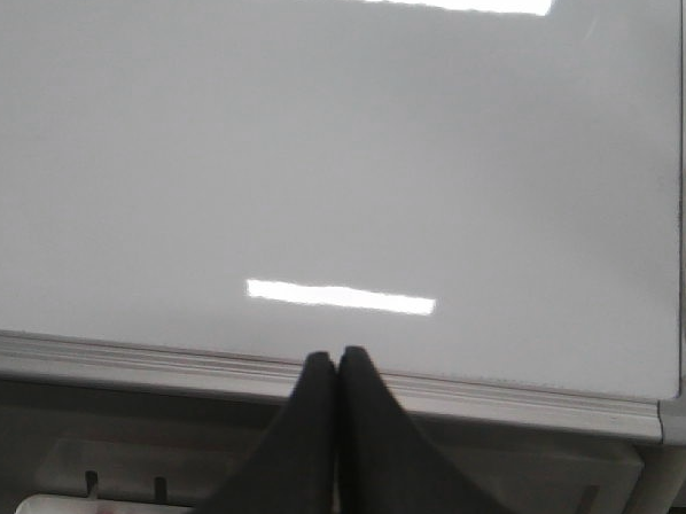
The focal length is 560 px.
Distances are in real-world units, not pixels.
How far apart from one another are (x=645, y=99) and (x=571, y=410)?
0.168 metres

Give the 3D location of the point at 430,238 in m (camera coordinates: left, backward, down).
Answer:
(-0.044, -0.284, -0.010)

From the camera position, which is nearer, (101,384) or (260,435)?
(101,384)

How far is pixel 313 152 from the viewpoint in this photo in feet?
0.917

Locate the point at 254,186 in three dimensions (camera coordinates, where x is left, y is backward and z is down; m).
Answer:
(0.044, -0.275, -0.035)

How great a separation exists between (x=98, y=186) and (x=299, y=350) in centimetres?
12.4

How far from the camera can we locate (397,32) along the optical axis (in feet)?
0.952

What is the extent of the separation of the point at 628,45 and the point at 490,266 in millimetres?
143

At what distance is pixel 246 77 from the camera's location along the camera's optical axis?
0.279 meters

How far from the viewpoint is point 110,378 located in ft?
0.850

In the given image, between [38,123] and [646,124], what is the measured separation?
1.012ft

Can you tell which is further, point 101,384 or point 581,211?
point 581,211

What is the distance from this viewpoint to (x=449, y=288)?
0.284m

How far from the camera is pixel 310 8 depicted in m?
0.286

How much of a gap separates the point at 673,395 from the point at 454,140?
16.8 cm

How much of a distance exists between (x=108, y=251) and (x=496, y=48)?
22.1 centimetres

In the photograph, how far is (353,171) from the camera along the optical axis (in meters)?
0.281

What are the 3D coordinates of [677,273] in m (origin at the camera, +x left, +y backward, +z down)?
(-0.173, -0.295, 0.008)

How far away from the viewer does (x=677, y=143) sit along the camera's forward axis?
301 mm

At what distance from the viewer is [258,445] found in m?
0.081
